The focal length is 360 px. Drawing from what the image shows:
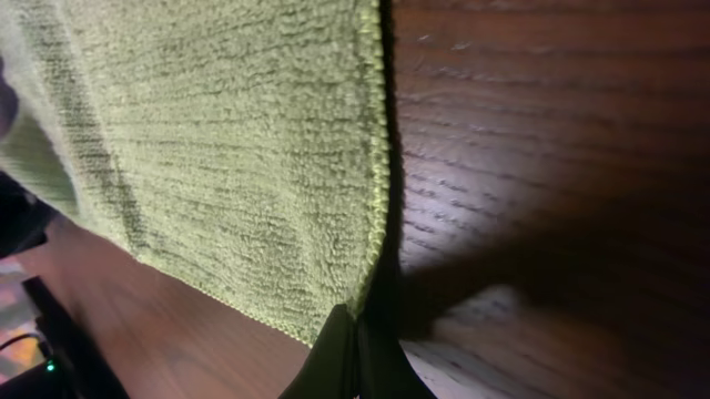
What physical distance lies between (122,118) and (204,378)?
0.142 meters

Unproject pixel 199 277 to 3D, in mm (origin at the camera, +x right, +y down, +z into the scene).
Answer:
(-62, 32, 145)

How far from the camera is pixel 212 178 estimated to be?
117 mm

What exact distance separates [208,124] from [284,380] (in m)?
0.097

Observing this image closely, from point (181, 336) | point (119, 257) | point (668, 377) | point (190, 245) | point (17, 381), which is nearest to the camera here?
point (668, 377)

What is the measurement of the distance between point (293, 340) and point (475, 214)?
0.083 metres

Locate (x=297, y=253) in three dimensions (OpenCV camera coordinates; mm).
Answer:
(-15, 15, 99)

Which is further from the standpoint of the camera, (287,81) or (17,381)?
(17,381)

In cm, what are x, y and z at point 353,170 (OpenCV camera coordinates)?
(0.0, -0.6, 7.9)

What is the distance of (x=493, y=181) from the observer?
0.210ft

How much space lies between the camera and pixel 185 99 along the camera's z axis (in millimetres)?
112

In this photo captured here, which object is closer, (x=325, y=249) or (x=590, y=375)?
(x=590, y=375)

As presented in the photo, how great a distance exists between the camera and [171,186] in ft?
0.452

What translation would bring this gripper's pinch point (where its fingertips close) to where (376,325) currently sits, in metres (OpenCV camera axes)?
(0.006, -0.007, -0.015)

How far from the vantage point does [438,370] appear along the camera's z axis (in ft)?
0.284

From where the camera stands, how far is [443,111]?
65mm

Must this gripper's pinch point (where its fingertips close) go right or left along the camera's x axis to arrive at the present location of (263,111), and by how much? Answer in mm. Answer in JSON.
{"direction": "left", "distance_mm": 22}

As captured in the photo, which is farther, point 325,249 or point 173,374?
point 173,374

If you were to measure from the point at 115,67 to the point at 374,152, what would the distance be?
11.9 centimetres

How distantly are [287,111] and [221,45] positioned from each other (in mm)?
28

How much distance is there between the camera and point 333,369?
63 millimetres

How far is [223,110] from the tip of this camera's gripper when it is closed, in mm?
70

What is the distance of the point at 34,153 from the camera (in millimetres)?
225

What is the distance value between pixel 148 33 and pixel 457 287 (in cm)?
11.9

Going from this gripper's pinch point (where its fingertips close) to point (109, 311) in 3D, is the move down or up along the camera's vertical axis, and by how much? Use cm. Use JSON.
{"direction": "down", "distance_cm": 5.8}

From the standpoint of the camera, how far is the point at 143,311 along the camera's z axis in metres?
0.228

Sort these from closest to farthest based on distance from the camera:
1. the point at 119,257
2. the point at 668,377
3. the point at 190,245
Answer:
the point at 668,377
the point at 190,245
the point at 119,257
